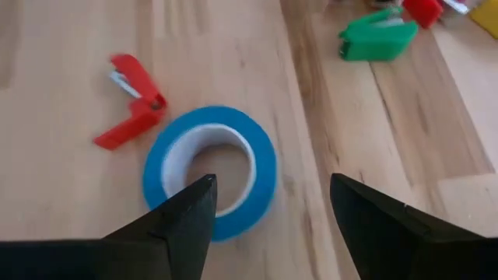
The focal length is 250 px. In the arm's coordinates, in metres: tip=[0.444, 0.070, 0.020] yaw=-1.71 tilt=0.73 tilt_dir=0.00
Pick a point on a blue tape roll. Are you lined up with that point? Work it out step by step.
Blue tape roll: pixel (215, 124)
Going straight down, the gripper lands at: (278, 184)
Gap right in the picture: about -0.029 m
Gap up in the picture: about 0.027 m
Picture right, in the arm's axes = (cos(yaw), sin(yaw)) = (cos(-1.71), sin(-1.71)) = (-0.139, -0.990)
Picture up, in the arm's axes = (-sin(yaw), cos(yaw)) = (0.990, -0.139)
Move = gap right * picture right + gap up * picture up = -0.029 * (-0.139, -0.990) + 0.027 * (0.990, -0.139) = (0.031, 0.025) m
New position = tip + move = (0.444, 0.070) + (0.031, 0.025) = (0.475, 0.095) m
Distance to move = sqrt(0.031^2 + 0.025^2) = 0.040 m
Lined up (within 0.02 m)? 0.040 >= 0.02, so no
